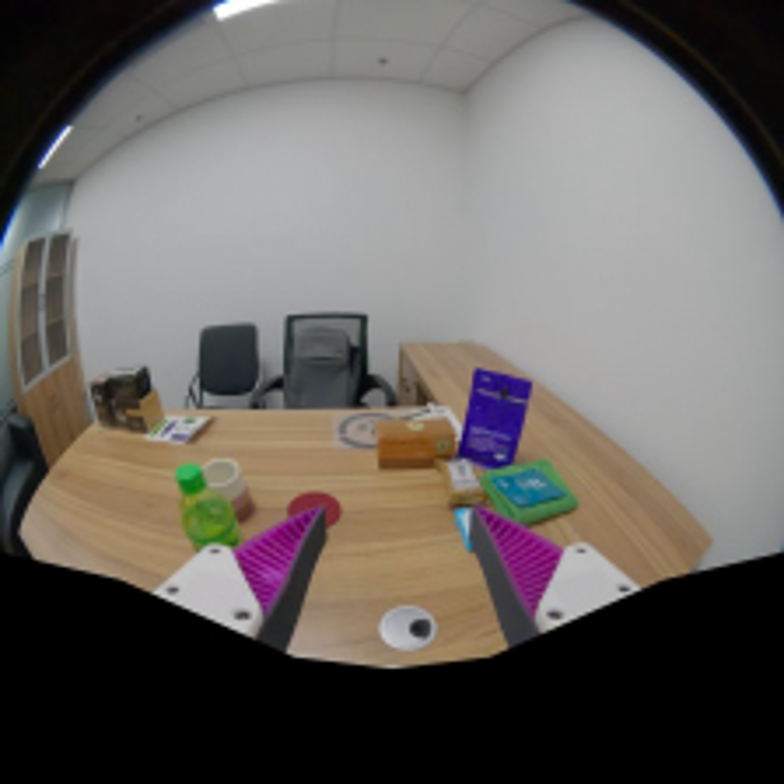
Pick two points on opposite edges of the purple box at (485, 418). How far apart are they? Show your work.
Physical size ≈ 12.0 cm
Edge pixels: (465, 414), (524, 426)
Apparent size = sqrt((524 - 465)^2 + (426 - 414)^2) = 60 px
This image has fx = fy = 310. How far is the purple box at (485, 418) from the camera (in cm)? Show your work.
Distance = focal length * physical size / apparent size = 310 * 12.0 / 60 = 62.0 cm
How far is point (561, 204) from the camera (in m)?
0.806
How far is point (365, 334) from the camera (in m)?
1.451
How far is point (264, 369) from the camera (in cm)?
174.7
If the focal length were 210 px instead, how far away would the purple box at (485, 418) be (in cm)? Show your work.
Distance = focal length * physical size / apparent size = 210 * 12.0 / 60 = 42.0 cm
